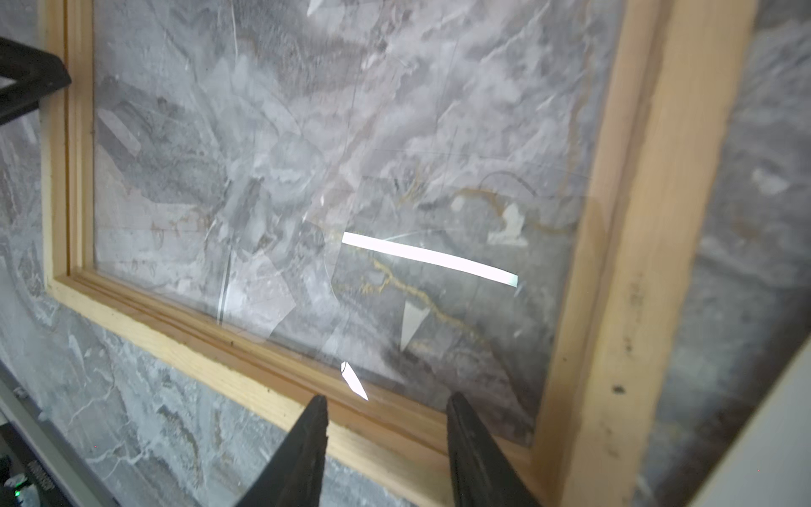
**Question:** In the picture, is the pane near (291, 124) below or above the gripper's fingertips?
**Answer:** above

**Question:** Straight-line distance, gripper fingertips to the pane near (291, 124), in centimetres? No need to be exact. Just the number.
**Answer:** 12

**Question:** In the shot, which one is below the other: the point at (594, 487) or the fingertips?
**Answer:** the point at (594, 487)

